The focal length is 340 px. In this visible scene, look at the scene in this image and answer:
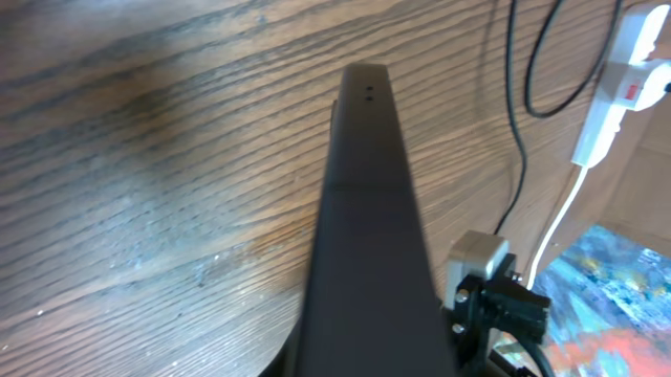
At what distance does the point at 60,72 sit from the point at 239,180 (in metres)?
0.09

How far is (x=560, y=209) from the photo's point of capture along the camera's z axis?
1.815ft

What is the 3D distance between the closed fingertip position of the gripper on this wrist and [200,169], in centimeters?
10.5

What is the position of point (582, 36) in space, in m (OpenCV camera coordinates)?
(0.250, -0.156, 0.343)

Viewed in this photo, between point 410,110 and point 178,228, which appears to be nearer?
point 178,228

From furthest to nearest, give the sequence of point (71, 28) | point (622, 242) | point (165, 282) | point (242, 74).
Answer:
1. point (622, 242)
2. point (165, 282)
3. point (242, 74)
4. point (71, 28)

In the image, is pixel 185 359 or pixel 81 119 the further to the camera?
pixel 185 359

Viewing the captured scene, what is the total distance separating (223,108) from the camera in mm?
159

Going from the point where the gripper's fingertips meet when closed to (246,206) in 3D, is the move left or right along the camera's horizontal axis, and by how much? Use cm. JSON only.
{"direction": "left", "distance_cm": 4.9}

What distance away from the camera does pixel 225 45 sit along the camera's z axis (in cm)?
14.7

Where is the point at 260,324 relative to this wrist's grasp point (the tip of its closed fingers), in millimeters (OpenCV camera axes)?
(-53, 63, 149)

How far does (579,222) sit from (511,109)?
551 millimetres

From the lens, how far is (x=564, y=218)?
620 millimetres

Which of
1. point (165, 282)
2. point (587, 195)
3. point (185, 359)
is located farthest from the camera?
point (587, 195)

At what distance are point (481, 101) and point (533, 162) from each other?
0.586 ft

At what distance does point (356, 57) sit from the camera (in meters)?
0.19

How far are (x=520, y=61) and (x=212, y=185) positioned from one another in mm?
278

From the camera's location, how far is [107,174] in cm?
14.2

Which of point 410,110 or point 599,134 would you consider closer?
point 410,110

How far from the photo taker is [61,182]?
134 mm

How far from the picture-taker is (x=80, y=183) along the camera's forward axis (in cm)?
13.8

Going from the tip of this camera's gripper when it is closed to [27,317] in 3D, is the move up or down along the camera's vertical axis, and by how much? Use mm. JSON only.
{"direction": "down", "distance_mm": 23}

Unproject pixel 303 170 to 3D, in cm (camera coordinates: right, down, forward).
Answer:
(-2.0, -1.2, 20.5)

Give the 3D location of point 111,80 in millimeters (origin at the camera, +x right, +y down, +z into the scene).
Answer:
(-86, -42, 129)

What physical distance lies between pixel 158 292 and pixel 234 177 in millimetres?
75

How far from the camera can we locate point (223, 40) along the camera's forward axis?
0.15 meters

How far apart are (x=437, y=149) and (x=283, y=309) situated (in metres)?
0.17
